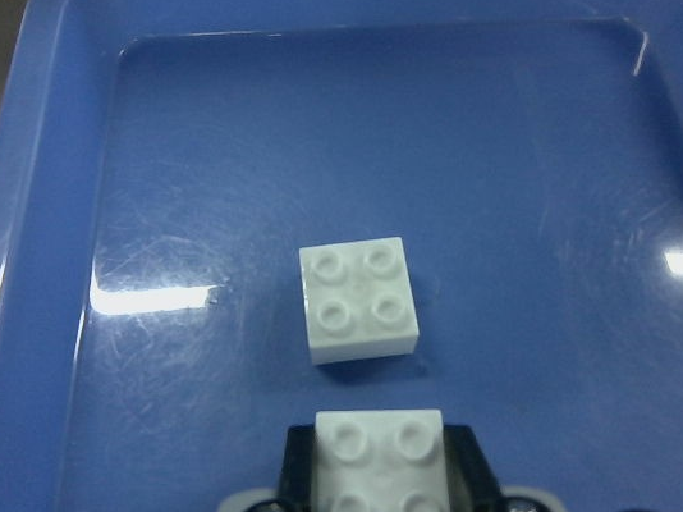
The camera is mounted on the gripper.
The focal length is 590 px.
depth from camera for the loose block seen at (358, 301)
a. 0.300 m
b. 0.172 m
b. 0.172 m
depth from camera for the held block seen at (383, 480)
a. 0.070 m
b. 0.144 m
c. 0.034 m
b. 0.144 m
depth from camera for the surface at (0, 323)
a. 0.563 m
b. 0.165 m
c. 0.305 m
b. 0.165 m
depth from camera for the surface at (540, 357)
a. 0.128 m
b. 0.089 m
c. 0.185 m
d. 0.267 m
c. 0.185 m
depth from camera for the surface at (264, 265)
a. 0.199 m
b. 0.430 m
a. 0.199 m
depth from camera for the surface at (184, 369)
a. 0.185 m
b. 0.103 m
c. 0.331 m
a. 0.185 m
